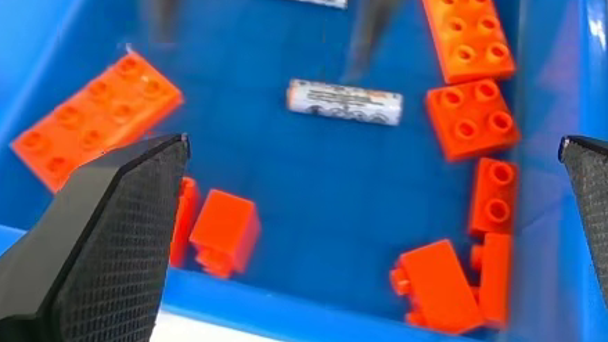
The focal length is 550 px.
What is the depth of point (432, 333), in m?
0.138
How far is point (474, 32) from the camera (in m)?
0.238
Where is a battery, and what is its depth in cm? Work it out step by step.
Position in the image: (367, 105)
Edge pixels: (287, 94), (400, 110)
Span in pixels = √((400 − 287)² + (110 − 94)²) = 114 px
True span ≈ 4.6 cm
Depth = focal length × true span / span in pixels = 550 × 4.6 / 114 = 22.2 cm
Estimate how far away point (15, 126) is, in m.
0.213
